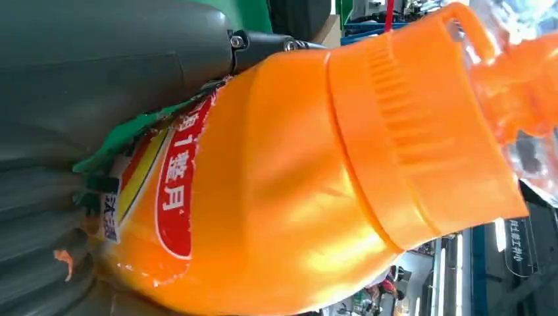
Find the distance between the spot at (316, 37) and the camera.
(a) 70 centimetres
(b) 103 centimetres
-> (a)
